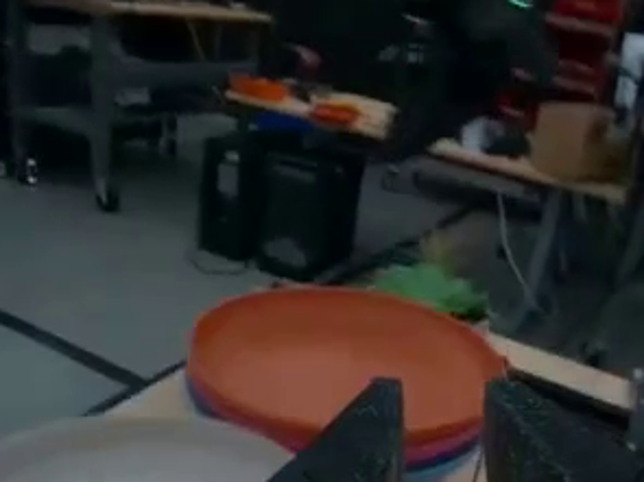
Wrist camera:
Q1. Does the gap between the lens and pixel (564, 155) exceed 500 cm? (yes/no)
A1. no

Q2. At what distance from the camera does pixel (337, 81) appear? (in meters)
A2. approximately 4.042 m

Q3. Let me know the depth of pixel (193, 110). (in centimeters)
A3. approximately 423.2 cm

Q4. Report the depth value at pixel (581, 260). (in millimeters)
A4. approximately 3675 mm

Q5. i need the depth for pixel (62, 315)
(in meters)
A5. approximately 2.703 m

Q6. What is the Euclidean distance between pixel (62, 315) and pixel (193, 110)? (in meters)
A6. approximately 1.856 m

